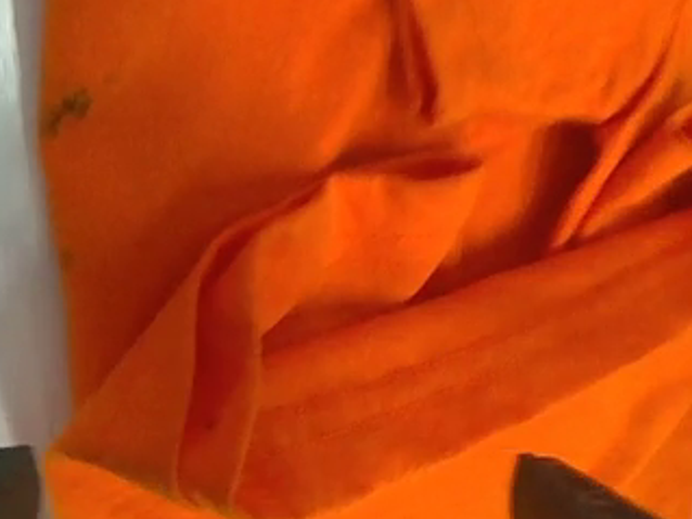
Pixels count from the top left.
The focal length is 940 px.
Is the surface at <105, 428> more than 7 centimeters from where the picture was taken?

yes

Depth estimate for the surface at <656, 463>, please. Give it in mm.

about 310 millimeters

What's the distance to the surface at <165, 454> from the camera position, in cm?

about 15.2 centimeters

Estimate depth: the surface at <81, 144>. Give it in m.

about 0.153 meters

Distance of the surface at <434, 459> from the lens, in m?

about 0.188 meters

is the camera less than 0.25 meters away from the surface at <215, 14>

yes

